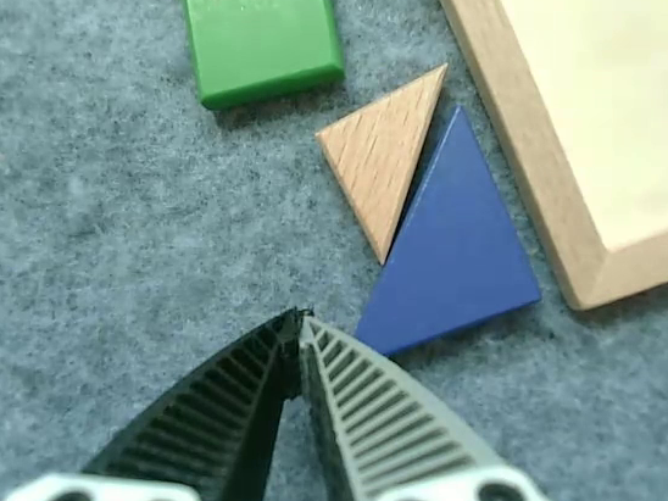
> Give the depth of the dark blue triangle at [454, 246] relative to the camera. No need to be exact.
121mm.
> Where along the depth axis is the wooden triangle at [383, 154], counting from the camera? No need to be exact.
124mm.
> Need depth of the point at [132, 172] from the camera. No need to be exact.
138mm.
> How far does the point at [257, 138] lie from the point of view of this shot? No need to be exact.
136mm.
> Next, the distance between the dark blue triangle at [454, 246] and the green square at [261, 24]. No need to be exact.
68mm.
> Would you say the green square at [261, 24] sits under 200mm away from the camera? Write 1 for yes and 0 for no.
1
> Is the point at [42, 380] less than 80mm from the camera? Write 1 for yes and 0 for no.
0
